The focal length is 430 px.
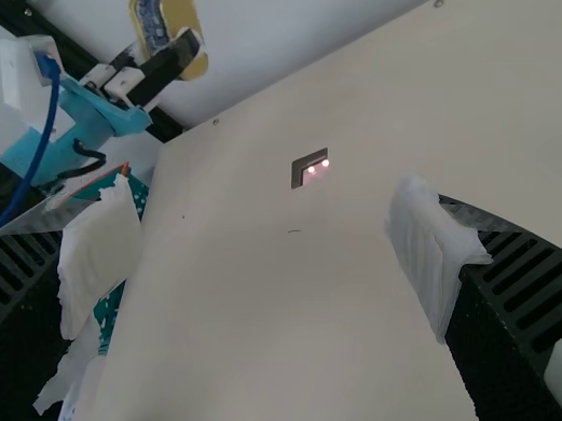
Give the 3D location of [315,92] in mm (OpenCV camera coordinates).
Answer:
(56, -190, 679)

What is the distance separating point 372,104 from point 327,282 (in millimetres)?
258

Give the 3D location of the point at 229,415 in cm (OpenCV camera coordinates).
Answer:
(-6.1, 24.4, 50.5)

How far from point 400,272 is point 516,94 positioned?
238 millimetres

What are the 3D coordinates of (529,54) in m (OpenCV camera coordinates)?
(0.284, -0.179, 0.474)

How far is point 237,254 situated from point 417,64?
0.37m

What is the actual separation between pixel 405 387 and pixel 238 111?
56.6cm

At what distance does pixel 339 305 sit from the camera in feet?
1.58

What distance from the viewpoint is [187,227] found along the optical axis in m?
0.73

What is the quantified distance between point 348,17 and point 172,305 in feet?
1.79

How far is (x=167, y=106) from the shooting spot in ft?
2.93

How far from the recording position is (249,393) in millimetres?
500

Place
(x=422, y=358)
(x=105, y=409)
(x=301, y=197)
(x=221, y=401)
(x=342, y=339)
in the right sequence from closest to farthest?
(x=422, y=358)
(x=342, y=339)
(x=221, y=401)
(x=301, y=197)
(x=105, y=409)

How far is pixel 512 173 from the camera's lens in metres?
0.43

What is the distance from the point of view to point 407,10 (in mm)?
667

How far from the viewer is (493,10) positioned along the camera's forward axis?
533 millimetres

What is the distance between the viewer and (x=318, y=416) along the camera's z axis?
43.5 cm

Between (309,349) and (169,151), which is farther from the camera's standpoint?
(169,151)

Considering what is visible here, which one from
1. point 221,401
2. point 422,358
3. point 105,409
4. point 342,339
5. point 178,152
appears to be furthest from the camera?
point 178,152

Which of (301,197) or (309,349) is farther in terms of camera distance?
(301,197)

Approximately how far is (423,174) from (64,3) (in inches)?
25.70

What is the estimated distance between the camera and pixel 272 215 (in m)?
0.61
